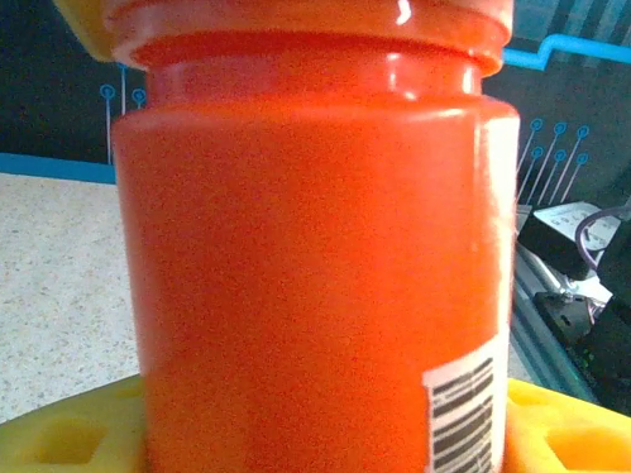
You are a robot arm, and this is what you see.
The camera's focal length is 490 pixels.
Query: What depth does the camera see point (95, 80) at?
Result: 578 mm
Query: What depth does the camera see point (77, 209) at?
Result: 527 mm
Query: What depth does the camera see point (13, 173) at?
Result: 594 mm
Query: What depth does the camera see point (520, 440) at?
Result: 66 mm
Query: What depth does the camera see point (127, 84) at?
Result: 583 mm
